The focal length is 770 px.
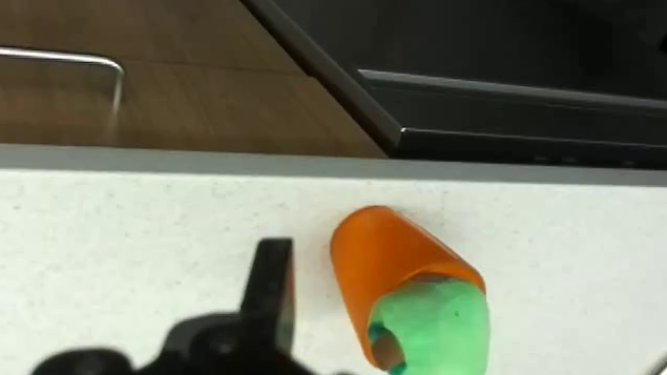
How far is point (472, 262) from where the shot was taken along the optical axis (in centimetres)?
54.3

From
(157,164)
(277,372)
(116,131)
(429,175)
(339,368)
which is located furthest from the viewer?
(339,368)

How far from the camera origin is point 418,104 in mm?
585

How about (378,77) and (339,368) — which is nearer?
(339,368)

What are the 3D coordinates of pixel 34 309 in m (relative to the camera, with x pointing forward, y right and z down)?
(0.420, -0.161, 0.066)

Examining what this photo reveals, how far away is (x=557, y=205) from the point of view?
548mm

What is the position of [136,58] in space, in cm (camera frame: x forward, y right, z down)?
(57.5, -14.7, -9.7)

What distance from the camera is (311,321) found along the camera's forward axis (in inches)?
20.03

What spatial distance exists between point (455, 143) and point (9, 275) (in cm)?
30.5

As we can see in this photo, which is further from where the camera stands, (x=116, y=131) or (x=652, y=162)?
(x=652, y=162)

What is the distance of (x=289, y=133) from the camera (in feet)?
1.689

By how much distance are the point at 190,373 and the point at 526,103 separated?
59.5cm

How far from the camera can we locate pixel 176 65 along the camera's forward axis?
0.581m

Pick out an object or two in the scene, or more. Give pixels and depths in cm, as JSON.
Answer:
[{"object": "pear", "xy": [443, 334], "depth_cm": 38.6}]

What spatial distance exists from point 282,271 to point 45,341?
33.7 cm

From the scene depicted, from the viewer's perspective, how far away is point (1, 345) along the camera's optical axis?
423 millimetres

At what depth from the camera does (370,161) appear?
0.489m

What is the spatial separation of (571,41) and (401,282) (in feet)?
2.078
